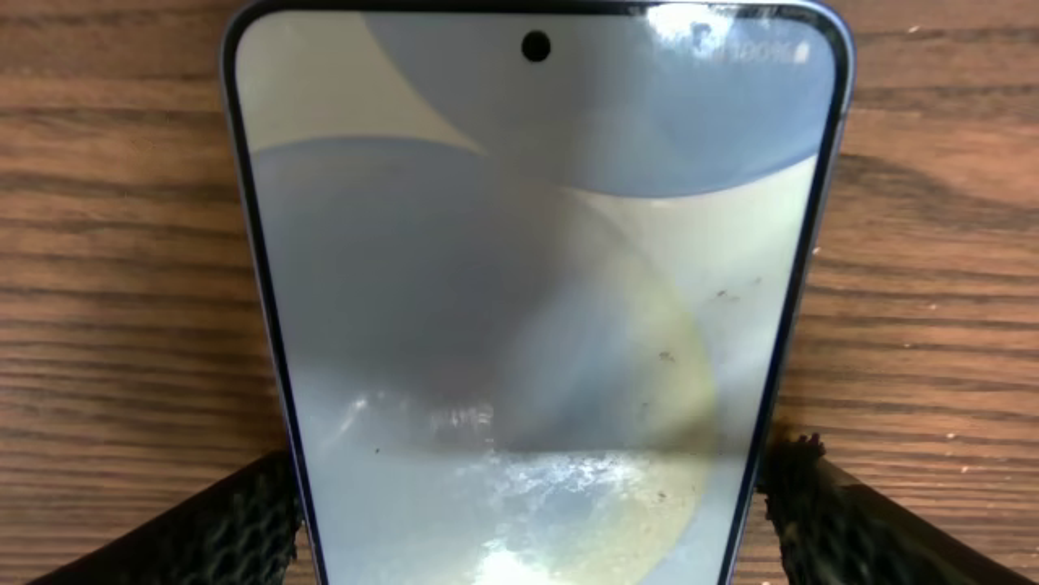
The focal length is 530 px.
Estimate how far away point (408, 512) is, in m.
0.089
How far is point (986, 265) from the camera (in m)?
0.082
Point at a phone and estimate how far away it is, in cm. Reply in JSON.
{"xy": [536, 168], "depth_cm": 6.6}
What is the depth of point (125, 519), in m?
0.101
